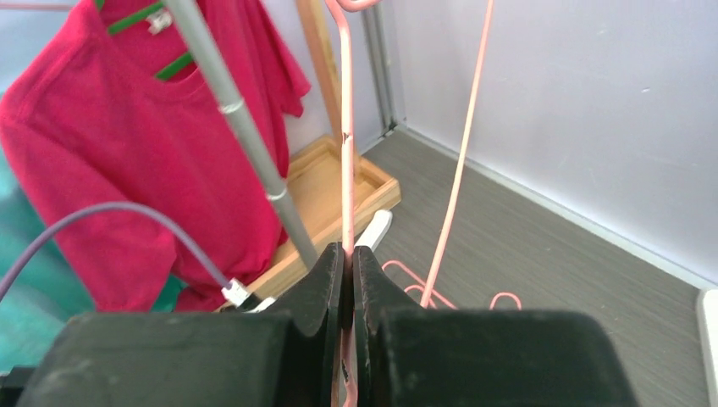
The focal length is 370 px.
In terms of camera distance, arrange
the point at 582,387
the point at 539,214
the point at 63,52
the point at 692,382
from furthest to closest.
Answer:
the point at 539,214, the point at 692,382, the point at 63,52, the point at 582,387

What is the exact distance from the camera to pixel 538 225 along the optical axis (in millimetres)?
612

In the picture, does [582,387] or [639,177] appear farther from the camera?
[639,177]

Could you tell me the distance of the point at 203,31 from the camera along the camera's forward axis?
0.286m

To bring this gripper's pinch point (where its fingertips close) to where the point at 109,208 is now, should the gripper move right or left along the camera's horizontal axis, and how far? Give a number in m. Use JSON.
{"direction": "left", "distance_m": 0.240}

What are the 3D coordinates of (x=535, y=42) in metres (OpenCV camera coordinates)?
(0.255, -0.233, 0.512)

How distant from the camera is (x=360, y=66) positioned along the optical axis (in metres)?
0.782

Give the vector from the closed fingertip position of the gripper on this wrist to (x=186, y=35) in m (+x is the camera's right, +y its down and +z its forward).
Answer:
(-0.127, -0.152, 0.132)

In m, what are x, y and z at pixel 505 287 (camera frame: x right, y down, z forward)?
(0.230, 0.120, 0.554)

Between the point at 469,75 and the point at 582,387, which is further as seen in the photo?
the point at 469,75

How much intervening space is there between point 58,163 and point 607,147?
25.93 inches

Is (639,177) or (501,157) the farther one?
(501,157)

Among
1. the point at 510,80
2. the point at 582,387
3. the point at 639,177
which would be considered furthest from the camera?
the point at 510,80

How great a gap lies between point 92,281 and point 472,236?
0.533 meters

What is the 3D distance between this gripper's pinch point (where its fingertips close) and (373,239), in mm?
499

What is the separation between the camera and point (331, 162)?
0.813 metres

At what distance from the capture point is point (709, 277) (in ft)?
1.636

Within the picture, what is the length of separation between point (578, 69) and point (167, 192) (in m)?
0.559

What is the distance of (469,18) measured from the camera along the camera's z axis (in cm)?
57.1

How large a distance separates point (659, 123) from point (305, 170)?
60.8 centimetres

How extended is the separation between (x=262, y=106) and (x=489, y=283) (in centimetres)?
45.2

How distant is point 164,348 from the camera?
3.2 centimetres

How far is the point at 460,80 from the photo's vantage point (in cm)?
66.2

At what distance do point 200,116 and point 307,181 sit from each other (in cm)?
33.9

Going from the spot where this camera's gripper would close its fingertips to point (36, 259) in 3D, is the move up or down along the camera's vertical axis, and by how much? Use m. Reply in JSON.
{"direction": "down", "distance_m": 0.030}

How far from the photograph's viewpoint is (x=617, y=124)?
0.489m

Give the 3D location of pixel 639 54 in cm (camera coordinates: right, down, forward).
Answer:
(33.4, -18.0, 42.5)
